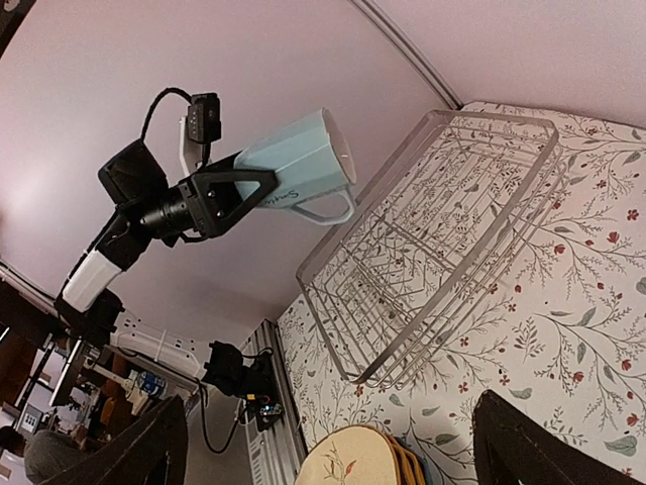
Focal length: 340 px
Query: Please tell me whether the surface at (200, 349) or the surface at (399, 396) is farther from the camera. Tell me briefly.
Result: It would be the surface at (200, 349).
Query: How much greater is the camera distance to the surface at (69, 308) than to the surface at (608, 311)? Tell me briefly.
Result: by 0.198 m
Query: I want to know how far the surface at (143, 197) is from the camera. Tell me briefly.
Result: About 0.353 m.
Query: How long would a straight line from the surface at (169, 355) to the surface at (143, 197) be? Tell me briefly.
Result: That's roughly 0.340 m.
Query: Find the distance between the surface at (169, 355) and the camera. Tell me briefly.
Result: The surface at (169, 355) sits about 0.562 m away.
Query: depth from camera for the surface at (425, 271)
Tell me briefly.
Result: The depth is 0.538 m.
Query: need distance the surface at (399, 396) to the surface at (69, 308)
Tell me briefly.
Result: About 0.550 m.
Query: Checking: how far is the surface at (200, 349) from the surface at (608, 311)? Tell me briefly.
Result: Looks like 0.642 m.
